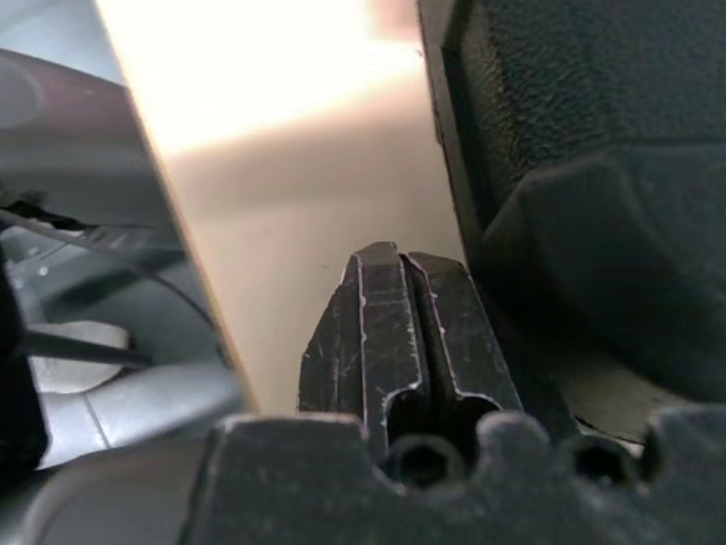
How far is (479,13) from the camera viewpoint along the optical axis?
80 mm

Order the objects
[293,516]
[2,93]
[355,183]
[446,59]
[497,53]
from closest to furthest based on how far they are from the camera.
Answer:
[293,516], [497,53], [446,59], [355,183], [2,93]

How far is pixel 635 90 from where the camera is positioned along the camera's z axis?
0.066m

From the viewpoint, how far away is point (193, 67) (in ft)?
0.459

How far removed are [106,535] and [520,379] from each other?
0.699 ft

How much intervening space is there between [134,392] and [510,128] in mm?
861

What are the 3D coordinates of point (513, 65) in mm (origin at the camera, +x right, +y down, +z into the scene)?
(19, -27, 75)

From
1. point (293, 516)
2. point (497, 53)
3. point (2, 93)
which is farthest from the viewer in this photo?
point (2, 93)

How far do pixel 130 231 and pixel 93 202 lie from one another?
52mm

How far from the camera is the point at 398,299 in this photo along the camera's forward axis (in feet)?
0.240

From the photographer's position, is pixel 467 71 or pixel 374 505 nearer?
pixel 374 505

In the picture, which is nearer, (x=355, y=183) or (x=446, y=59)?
(x=446, y=59)

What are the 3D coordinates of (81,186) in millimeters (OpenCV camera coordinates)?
(-170, -52, 352)

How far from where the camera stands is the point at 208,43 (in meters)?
0.142

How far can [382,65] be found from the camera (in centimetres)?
13.9

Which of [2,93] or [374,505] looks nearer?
[374,505]

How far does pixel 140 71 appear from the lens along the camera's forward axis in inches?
5.48

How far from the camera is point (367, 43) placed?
0.141m

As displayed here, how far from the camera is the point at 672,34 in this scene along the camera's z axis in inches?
2.64

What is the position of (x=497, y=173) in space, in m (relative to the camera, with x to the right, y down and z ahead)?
(0.019, -0.014, 0.082)

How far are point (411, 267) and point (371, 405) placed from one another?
0.027 metres
